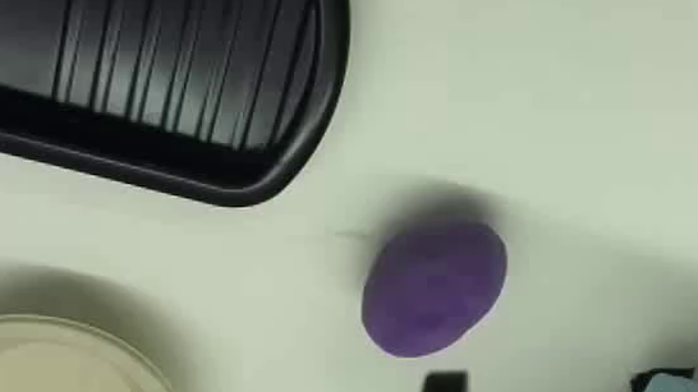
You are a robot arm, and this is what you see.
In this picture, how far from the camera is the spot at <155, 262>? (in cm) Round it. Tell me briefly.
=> It's roughly 55 cm from the lens.
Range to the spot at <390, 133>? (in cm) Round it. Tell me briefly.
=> Roughly 52 cm from the viewpoint.
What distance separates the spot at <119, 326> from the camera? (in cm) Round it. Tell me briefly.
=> About 57 cm.
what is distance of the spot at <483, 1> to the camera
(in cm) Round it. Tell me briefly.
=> 50 cm.
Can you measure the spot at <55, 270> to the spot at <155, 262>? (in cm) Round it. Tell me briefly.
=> About 5 cm apart.
